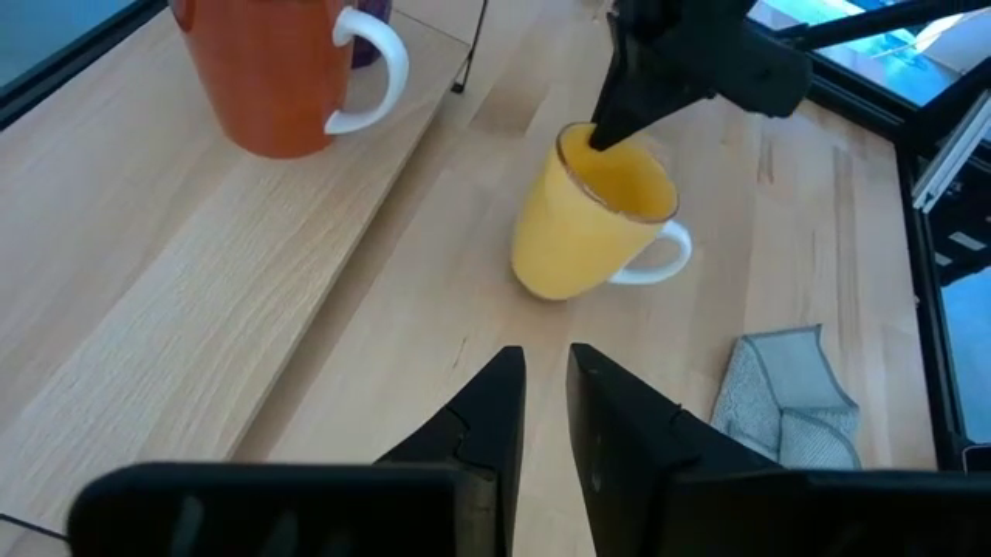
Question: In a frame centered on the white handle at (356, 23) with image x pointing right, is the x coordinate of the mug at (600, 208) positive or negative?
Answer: positive

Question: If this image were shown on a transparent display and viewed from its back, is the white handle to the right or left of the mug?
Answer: right

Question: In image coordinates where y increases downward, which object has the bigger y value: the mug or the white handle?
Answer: the mug

